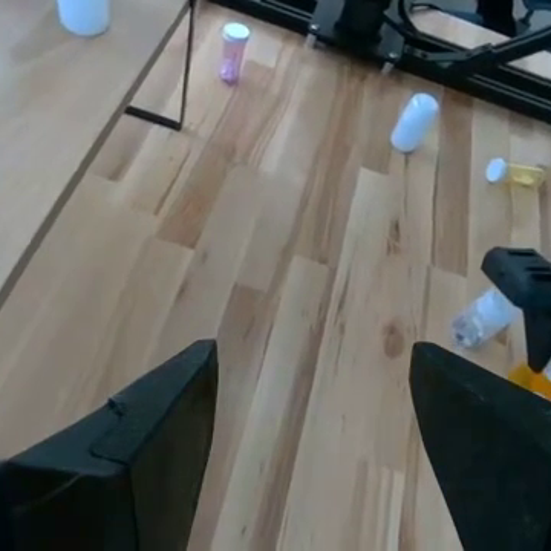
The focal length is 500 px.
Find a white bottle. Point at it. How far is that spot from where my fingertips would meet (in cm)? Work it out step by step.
Where the fingertips would meet: pixel (324, 366), depth ≈ 11.0 cm
White bottle: pixel (420, 114), depth ≈ 54.1 cm
Ahead = object depth − fingertip depth = 54.1 − 11.0 = 43.1 cm
Right of the fingertips ≈ 14.5 cm
Down from the fingertips ≈ -20.0 cm
Straight-line distance = √(ahead² + right² + down²) = √(43.1² + 14.5² + (-20.0)²) = 49.7 cm
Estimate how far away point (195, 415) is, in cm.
8.3
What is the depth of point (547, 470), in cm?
6.4
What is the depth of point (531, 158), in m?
0.63
